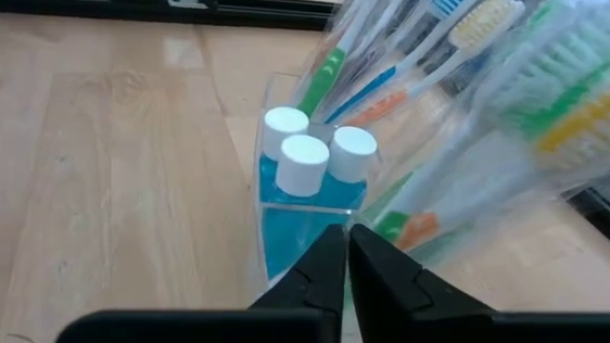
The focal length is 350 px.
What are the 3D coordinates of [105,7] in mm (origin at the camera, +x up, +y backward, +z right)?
(193, -416, -233)

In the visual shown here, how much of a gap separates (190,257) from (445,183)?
0.525 feet

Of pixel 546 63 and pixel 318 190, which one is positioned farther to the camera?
pixel 318 190

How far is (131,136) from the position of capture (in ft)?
0.939

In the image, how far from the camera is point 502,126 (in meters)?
0.116

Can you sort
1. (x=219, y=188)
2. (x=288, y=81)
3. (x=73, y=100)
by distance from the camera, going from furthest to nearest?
(x=288, y=81)
(x=73, y=100)
(x=219, y=188)

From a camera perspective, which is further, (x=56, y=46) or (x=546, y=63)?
(x=56, y=46)

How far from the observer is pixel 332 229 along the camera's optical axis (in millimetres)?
100

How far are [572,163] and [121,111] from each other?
0.318 m

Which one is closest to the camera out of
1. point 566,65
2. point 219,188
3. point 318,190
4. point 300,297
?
point 300,297

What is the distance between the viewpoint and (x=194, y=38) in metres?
0.436

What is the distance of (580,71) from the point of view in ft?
0.329

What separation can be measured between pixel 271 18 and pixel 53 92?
0.299 meters

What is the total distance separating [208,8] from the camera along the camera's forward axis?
464 millimetres

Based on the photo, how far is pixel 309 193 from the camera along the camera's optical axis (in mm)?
160

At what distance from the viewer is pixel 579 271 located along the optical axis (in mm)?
273

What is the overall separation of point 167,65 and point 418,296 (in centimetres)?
38.2

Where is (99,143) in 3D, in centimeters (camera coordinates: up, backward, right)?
(2.1, -27.3, -15.9)

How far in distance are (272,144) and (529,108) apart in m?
0.108

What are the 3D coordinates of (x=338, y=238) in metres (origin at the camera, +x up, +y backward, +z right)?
(-0.018, -0.092, 0.009)

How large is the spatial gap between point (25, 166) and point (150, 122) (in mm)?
94

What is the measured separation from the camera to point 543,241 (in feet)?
0.951

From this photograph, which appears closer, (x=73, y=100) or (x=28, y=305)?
(x=28, y=305)
